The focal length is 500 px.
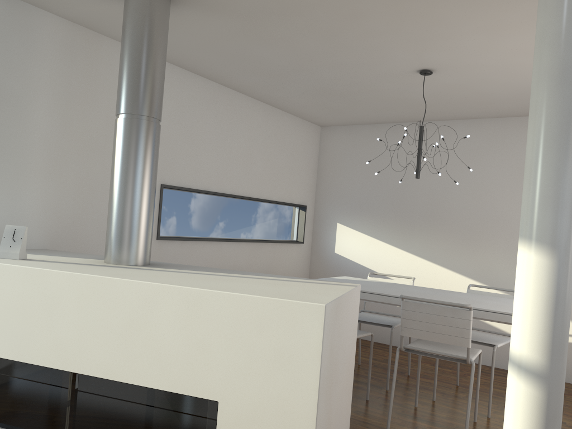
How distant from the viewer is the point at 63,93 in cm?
293

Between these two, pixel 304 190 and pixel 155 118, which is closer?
pixel 155 118

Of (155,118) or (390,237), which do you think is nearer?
(155,118)

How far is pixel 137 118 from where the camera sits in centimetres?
237

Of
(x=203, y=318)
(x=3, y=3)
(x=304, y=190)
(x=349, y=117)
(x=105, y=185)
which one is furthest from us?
(x=304, y=190)

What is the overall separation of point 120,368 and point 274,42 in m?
2.08

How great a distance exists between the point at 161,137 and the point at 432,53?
1.91 metres

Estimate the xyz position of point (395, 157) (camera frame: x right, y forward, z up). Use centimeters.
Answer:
(109, 492, 69)

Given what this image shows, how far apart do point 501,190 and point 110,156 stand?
326 cm

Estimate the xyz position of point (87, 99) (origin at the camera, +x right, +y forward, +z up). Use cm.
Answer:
(-123, 306, 79)

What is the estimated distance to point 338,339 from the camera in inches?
74.8

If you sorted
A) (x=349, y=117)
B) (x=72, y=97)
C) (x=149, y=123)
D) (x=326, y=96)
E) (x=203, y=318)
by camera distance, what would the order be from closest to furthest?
(x=203, y=318)
(x=149, y=123)
(x=72, y=97)
(x=326, y=96)
(x=349, y=117)

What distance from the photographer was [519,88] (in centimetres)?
353

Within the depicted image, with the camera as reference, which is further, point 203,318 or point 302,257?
point 302,257

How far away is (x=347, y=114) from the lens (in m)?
4.75

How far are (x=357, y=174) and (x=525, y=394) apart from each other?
12.8ft

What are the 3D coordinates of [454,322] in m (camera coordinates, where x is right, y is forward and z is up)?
(0.89, 2.62, -0.50)

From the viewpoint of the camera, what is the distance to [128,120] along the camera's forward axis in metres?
2.36

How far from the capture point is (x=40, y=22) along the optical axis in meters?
2.79

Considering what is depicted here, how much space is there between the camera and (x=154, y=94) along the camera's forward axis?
2403 mm

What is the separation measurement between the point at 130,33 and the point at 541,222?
1979 mm

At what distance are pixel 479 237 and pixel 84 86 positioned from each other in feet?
11.3

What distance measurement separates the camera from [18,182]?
275 cm
